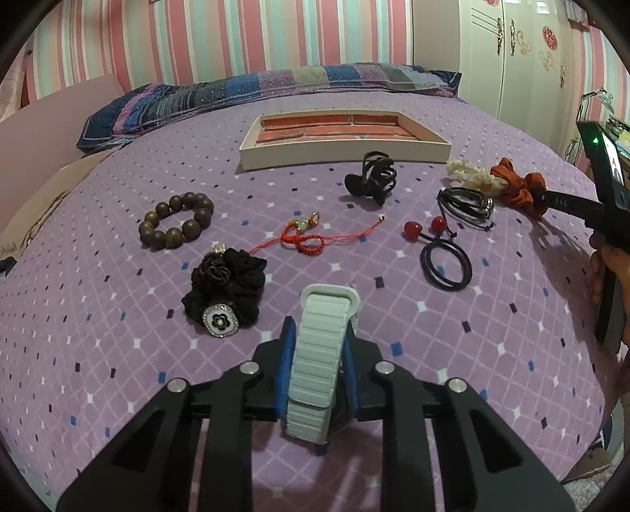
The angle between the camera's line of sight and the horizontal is 45 degrees.
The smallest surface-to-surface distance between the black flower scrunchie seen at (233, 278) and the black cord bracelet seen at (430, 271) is 12 centimetres.
